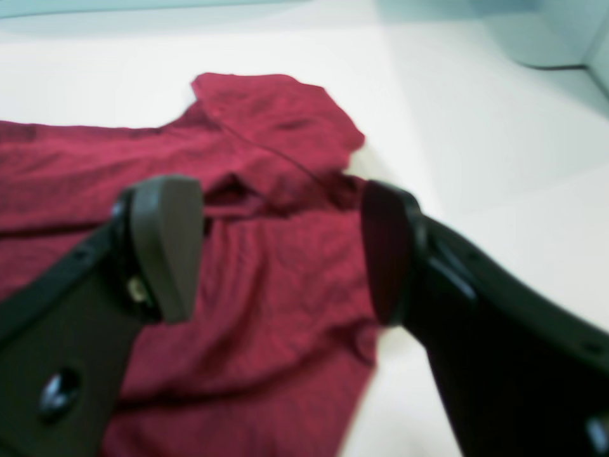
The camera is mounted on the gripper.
Say the depth of the spot at <36, 259>. Answer in centimeters. Reply in plain English. Answer: The spot at <36, 259> appears at a camera distance of 22.1 cm.
Say the depth of the spot at <386, 40>. Answer in centimeters. Reply in plain English. Answer: The spot at <386, 40> appears at a camera distance of 38.8 cm.
Say the depth of the spot at <574, 70>. Answer in centimeters. Reply in plain English. Answer: The spot at <574, 70> appears at a camera distance of 35.3 cm.
Say the depth of the spot at <556, 227>. Answer in centimeters. Reply in plain English. Answer: The spot at <556, 227> appears at a camera distance of 24.3 cm.
